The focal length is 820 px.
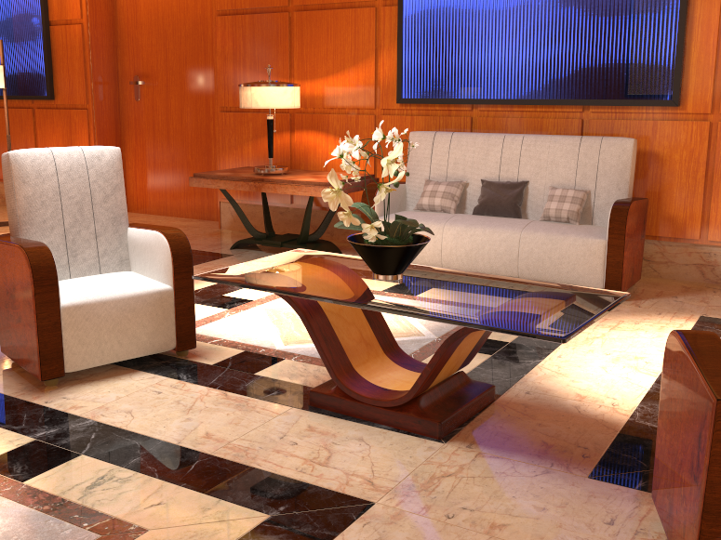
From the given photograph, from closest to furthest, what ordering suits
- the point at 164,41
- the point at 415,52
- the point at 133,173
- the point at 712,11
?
the point at 712,11
the point at 415,52
the point at 164,41
the point at 133,173

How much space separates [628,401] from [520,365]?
1.82 ft

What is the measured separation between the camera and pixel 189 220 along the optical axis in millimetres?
7879

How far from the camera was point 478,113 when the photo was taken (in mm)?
5952

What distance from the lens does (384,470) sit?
272cm

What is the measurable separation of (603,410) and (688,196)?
2.58 meters

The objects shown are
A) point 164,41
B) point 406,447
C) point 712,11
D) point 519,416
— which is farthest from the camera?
point 164,41

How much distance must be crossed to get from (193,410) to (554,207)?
2.94 metres

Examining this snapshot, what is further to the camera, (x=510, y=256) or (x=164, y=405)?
(x=510, y=256)

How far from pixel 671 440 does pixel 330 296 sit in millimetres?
1277

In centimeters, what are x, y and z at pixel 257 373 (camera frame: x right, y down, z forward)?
(-46, 46, 365)

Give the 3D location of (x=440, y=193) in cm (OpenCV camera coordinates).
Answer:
(55, -52, 567)

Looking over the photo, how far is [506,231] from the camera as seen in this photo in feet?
17.1

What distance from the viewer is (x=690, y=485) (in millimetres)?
2011

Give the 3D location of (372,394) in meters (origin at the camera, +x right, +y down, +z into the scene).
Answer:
(0.05, 0.47, 3.14)

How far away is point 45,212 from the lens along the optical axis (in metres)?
3.72

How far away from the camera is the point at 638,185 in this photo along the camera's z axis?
5.46 m

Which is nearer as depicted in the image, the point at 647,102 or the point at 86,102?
the point at 647,102

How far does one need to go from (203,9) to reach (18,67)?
2.19 metres

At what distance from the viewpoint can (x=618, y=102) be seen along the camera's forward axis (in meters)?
5.37

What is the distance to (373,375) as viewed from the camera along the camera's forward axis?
3.30m

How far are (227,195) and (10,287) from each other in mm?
2867

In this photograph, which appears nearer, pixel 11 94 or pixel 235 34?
pixel 235 34
